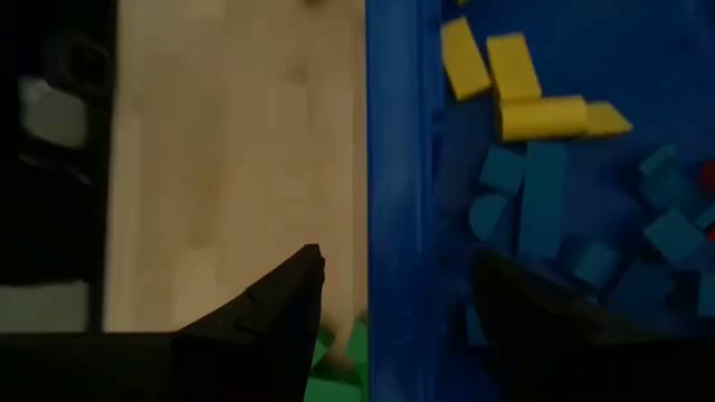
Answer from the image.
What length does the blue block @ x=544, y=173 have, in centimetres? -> 8.8 cm
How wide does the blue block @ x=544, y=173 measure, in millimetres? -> 28 mm
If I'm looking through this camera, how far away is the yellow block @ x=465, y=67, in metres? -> 0.291 m
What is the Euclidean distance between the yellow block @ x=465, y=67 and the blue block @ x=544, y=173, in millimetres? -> 104 mm
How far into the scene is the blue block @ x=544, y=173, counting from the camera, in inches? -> 10.9 in
